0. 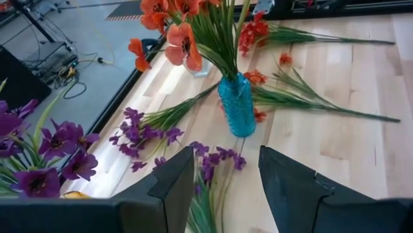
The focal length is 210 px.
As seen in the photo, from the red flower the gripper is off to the right.
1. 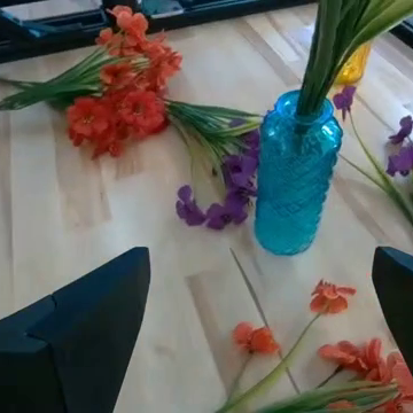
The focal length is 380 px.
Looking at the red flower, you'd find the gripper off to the left in this shot.
